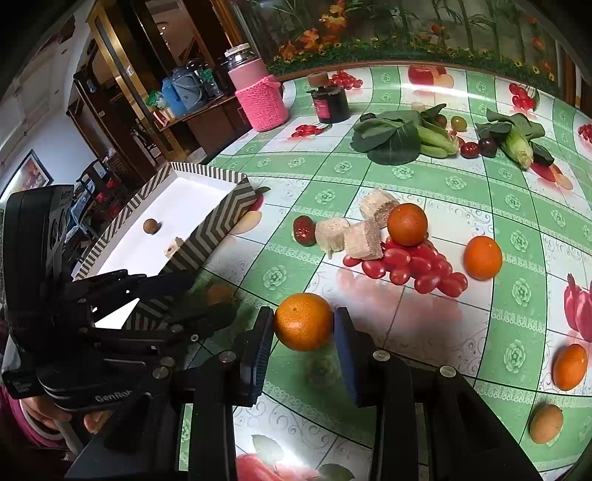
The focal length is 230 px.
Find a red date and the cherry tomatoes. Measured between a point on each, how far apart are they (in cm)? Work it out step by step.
Red date: at (304, 230), depth ≈ 18.4 cm
Cherry tomatoes: at (418, 266), depth ≈ 15.1 cm
Gap in the image plane ≈ 8.7 cm
Depth gap = 18.4 - 15.1 = 3.3 cm
Distance = √(gap in the image plane² + depth gap²) = √(8.7² + 3.3²) = 9.3 cm
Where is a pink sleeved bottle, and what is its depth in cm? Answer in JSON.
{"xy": [259, 100], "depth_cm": 33.8}
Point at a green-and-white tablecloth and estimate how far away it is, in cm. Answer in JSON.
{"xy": [406, 177], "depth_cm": 20.7}
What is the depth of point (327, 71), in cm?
85.8
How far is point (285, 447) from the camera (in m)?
0.103
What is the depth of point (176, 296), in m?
0.206
